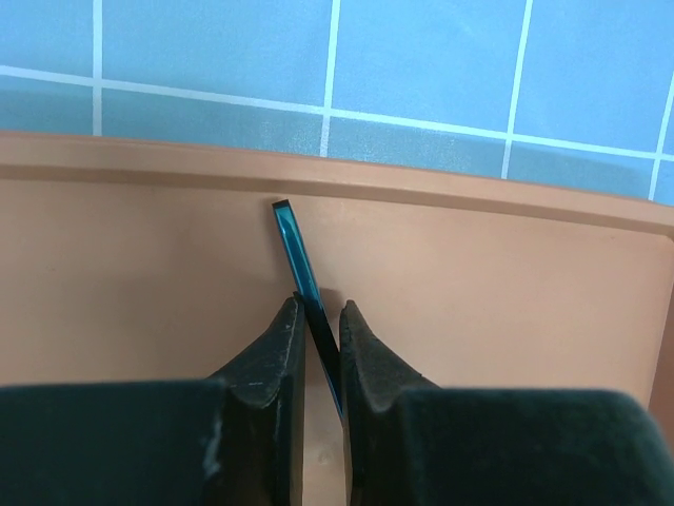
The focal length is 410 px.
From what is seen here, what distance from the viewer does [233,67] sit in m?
0.15

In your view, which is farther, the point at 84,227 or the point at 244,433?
the point at 84,227

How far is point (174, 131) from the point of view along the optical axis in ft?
0.49

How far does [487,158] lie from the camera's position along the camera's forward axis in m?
0.18

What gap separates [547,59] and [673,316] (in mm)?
130

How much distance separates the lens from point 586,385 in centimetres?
18.7

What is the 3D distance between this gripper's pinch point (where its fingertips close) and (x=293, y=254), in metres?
0.02

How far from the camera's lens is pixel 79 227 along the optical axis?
0.437ft

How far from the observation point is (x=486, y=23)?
0.17 metres

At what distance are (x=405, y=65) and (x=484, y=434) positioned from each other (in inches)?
6.25

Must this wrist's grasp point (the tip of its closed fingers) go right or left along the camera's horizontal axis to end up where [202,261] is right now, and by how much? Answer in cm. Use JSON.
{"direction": "left", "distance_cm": 4.2}

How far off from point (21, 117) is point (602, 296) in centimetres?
23.7

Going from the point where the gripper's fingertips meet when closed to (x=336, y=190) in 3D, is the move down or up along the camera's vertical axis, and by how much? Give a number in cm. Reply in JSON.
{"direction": "up", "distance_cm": 4.2}

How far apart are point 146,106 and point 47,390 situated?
13.5 centimetres

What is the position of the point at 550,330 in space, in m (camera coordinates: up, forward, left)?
(-0.032, 0.177, -0.095)

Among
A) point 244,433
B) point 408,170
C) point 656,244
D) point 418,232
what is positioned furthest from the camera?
point 656,244

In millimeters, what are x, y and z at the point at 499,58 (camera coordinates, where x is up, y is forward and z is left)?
(82, 170, -71)

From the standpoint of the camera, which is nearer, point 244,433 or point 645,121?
point 244,433

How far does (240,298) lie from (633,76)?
0.649 feet

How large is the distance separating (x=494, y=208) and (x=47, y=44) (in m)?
0.17

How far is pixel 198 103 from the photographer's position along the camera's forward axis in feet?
0.49

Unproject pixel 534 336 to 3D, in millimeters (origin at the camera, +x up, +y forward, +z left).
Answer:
(-35, 176, -88)

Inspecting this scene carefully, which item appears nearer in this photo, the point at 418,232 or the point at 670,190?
the point at 418,232

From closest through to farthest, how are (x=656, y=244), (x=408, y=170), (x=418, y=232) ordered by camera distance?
(x=408, y=170)
(x=418, y=232)
(x=656, y=244)

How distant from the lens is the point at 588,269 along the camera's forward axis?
6.90 inches

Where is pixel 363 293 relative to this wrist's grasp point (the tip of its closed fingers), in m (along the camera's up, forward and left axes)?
(0.005, 0.008, -0.015)

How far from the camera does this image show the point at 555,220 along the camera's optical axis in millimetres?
168
